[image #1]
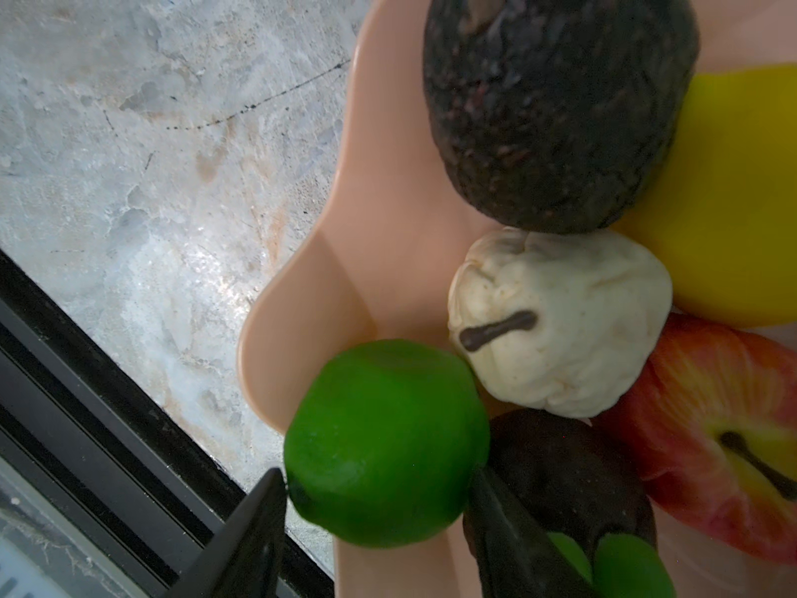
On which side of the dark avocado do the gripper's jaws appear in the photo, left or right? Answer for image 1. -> Left.
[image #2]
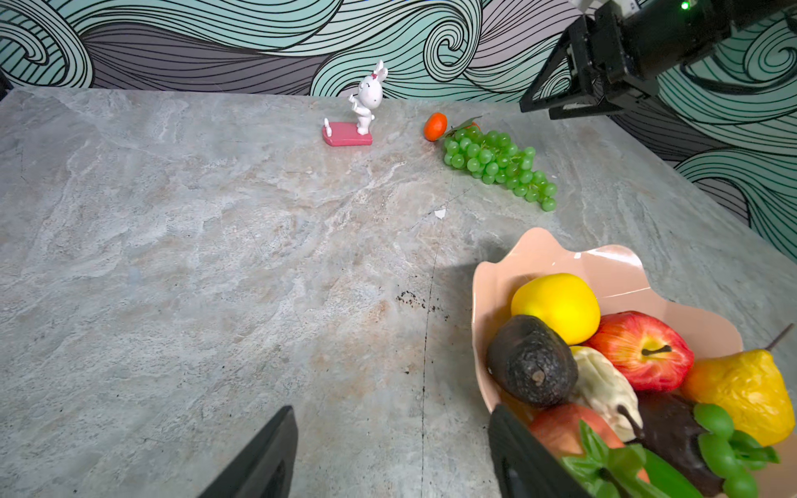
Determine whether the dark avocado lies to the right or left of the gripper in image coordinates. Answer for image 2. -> Right.
